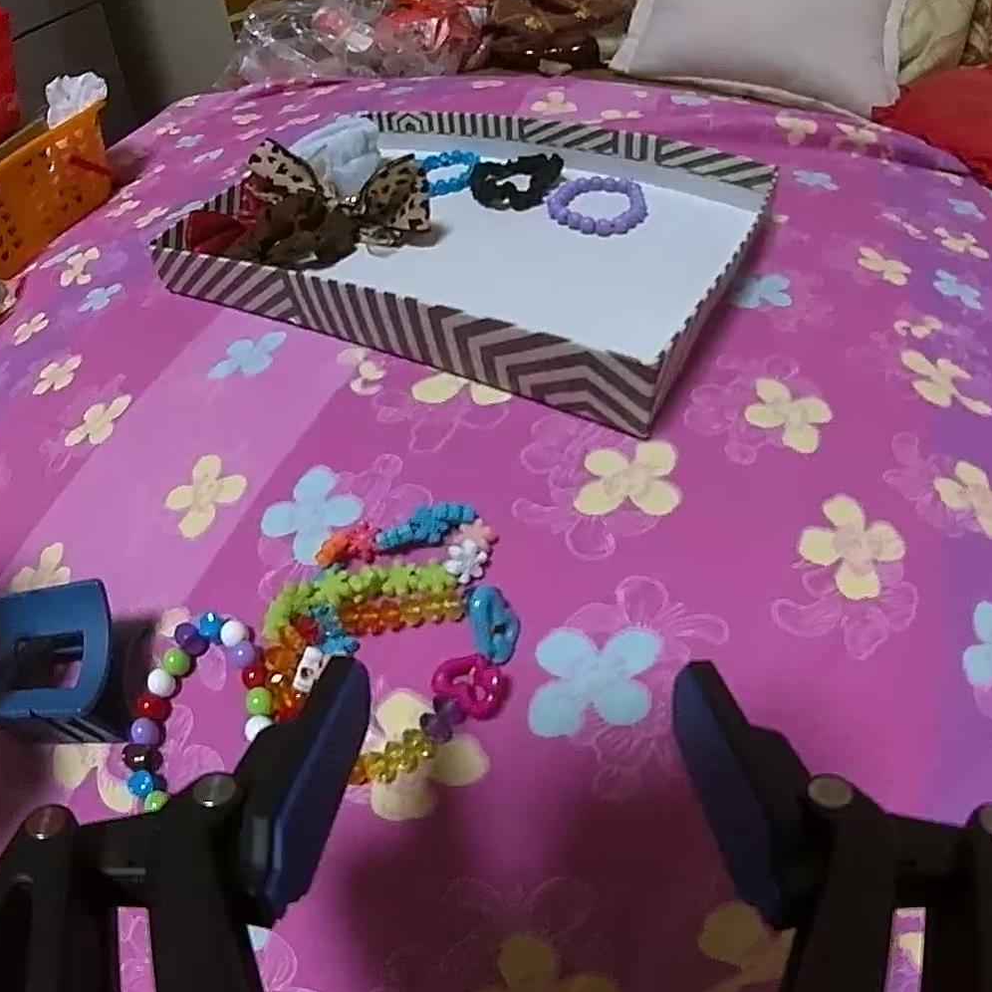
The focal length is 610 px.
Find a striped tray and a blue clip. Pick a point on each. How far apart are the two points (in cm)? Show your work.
Striped tray: pixel (618, 390), depth: about 20.9 cm
Blue clip: pixel (495, 624), depth: about 17.5 cm
Difference in the image plane: about 8.6 cm
Depth difference = 20.9 - 17.5 = 3.4 cm
Straight-line distance = sqrt(difference in the image plane^2 + depth difference^2) = sqrt(8.6^2 + 3.4^2) = 9.2 cm
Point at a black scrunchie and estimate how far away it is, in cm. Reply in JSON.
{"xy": [490, 179], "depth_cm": 36.7}
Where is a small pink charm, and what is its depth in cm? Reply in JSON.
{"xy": [468, 678], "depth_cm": 16.9}
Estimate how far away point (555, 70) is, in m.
0.713
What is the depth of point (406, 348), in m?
0.253
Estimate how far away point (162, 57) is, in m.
1.144
